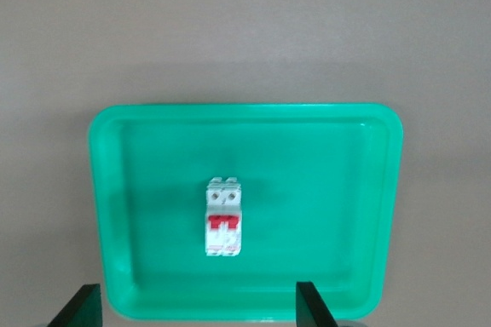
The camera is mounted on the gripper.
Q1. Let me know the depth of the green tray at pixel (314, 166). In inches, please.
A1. 15.0 inches

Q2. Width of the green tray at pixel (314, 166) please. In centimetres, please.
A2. 33.1 centimetres

